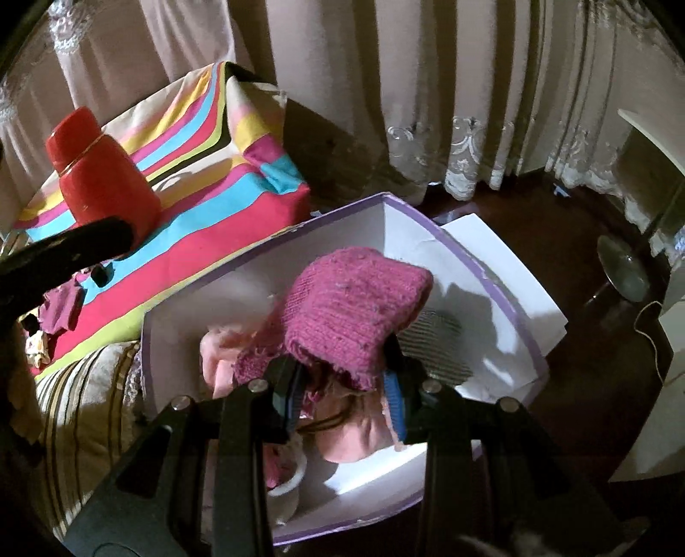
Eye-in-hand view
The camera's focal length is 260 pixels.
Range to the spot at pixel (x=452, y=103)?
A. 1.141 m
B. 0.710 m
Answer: B
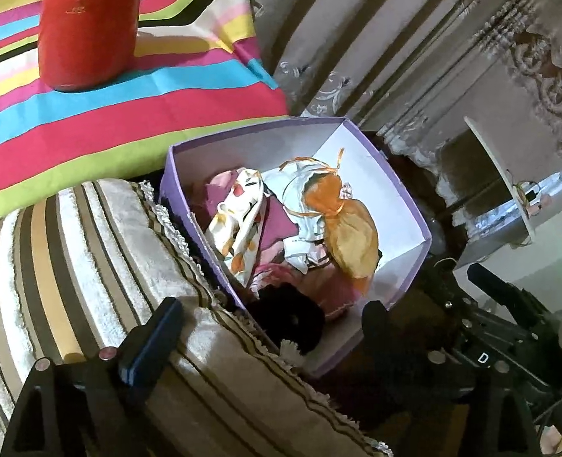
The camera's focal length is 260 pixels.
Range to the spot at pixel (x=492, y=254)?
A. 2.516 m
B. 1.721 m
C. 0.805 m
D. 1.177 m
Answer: D
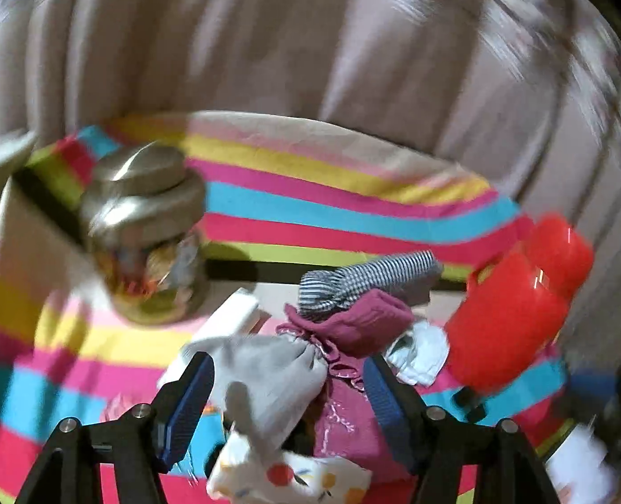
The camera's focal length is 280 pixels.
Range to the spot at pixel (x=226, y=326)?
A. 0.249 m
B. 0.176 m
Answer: A
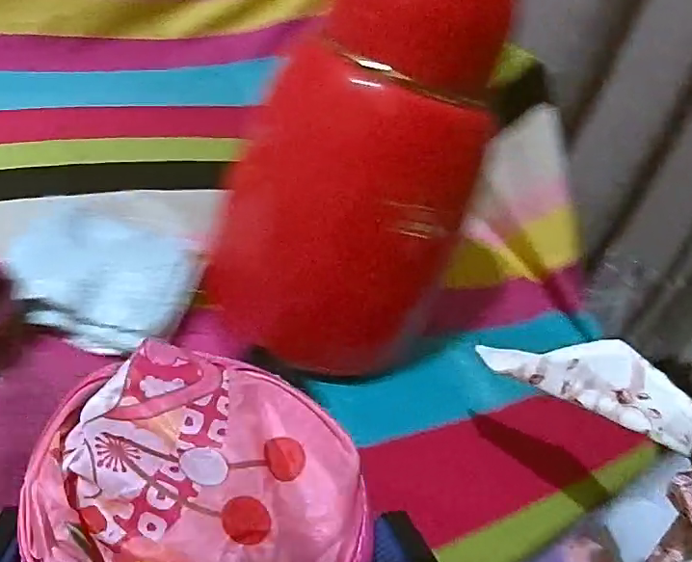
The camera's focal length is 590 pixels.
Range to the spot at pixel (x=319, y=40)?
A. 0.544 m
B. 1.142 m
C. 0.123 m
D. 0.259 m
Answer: D
